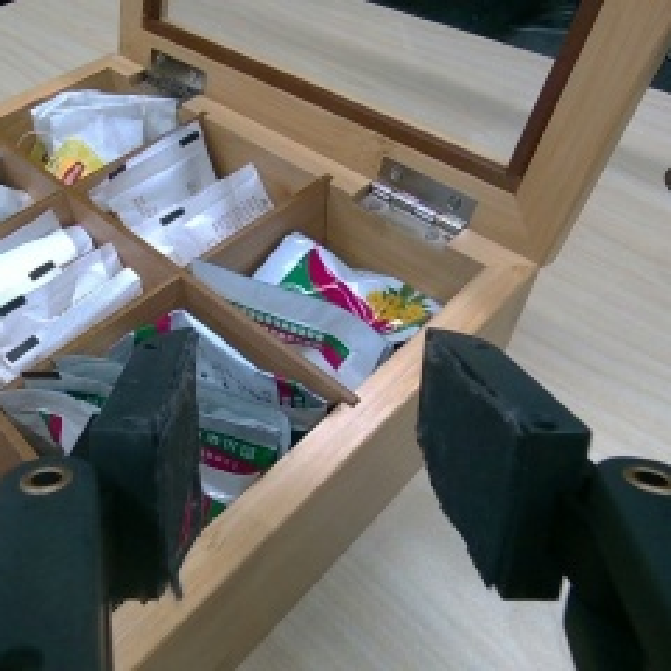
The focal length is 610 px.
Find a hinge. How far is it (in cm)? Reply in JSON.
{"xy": [420, 202], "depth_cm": 21.2}
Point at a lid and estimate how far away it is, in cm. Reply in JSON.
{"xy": [493, 143], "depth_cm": 20.8}
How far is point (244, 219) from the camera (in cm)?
24.2
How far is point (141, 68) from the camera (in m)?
0.288
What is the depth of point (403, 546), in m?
0.211
